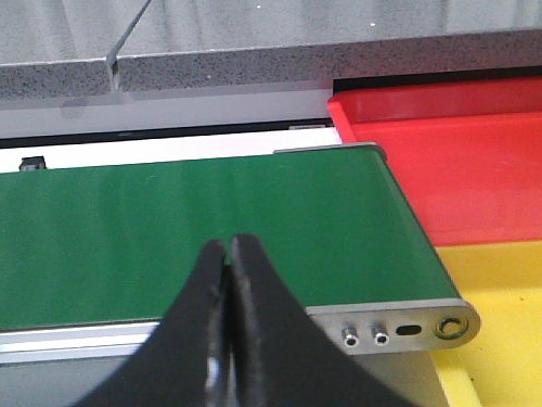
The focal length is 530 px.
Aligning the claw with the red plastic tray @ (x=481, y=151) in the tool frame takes 23.0 cm right and 11.7 cm down.
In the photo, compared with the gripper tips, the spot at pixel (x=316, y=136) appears higher.
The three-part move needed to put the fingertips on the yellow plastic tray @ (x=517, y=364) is 15.5 cm right, 14.8 cm down and 13.3 cm forward.
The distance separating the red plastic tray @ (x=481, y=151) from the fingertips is 44.3 cm.
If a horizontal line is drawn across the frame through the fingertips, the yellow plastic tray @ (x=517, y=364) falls below it.
